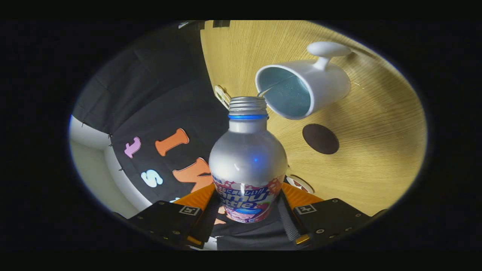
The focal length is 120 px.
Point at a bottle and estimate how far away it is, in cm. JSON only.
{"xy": [248, 163], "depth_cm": 7.9}
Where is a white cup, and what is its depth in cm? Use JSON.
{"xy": [310, 84], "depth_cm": 6.2}
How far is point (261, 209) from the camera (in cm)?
10.2
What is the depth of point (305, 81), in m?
0.062
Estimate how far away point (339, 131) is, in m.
0.123
